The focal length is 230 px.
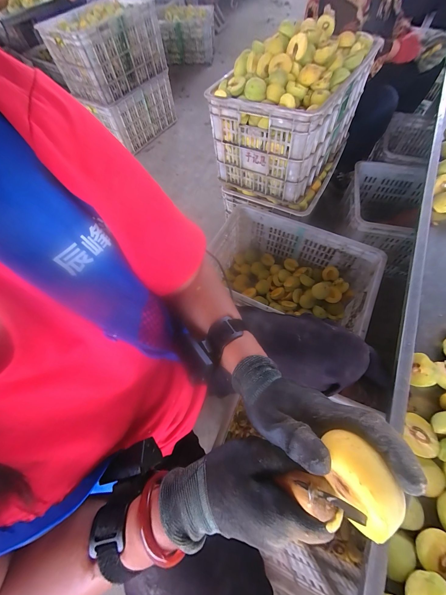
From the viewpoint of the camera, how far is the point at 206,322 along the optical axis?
30.7 centimetres

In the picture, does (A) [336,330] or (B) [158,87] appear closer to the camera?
(A) [336,330]

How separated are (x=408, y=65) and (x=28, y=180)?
52.69 inches

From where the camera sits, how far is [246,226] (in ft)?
3.042

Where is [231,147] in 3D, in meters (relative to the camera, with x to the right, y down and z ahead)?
(0.031, -0.503, 0.767)

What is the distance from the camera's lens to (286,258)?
3.111 ft

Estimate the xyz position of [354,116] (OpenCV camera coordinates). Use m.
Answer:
(0.512, -0.696, 0.881)

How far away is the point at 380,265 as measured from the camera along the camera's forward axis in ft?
2.266

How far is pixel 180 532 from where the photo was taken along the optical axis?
18.7 cm

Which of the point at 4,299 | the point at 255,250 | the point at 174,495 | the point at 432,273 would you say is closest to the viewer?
the point at 4,299

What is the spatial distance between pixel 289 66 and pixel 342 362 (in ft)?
2.891

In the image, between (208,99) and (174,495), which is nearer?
(174,495)

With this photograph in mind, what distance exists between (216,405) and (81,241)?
44.4 centimetres

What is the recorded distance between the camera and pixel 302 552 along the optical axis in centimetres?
52.7

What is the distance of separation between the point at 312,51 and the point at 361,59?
0.166 meters

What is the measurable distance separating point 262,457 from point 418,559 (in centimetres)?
35.1

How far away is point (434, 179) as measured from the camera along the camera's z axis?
2.063 ft

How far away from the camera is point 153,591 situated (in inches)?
12.41

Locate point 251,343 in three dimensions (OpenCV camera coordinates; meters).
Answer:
(0.036, 0.056, 0.274)

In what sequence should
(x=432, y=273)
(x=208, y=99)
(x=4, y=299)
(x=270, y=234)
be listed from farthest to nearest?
(x=270, y=234) → (x=208, y=99) → (x=432, y=273) → (x=4, y=299)

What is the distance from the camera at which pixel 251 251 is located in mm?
1003

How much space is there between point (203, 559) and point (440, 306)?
662 millimetres

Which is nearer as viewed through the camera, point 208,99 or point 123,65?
point 208,99
